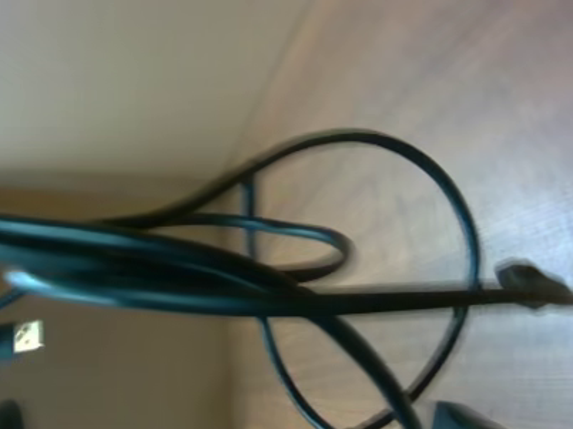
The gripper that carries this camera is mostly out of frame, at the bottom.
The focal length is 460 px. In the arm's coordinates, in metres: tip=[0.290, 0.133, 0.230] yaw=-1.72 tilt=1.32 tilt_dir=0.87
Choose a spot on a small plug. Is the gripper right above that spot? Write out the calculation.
Small plug: pixel (9, 339)
Spot straight below the gripper: right of the image
Error right in the image ≈ -0.131 m
Error up in the image ≈ 0.008 m
Image right, in the arm's axes = (cos(yaw), sin(yaw)) = (cos(-1.72), sin(-1.72)) = (-0.149, -0.989)
Image up, in the arm's axes = (-sin(yaw), cos(yaw)) = (0.989, -0.149)
Move = error right * image right + error up * image up = -0.131 * (-0.149, -0.989) + 0.008 * (0.989, -0.149) = (0.027, 0.128) m
New position = tip + move = (0.290, 0.133) + (0.027, 0.128) = (0.317, 0.261) m
Distance to move = sqrt(0.027^2 + 0.128^2) = 0.131 m
Lined up (within 0.02 m)? 0.131 >= 0.02, so no
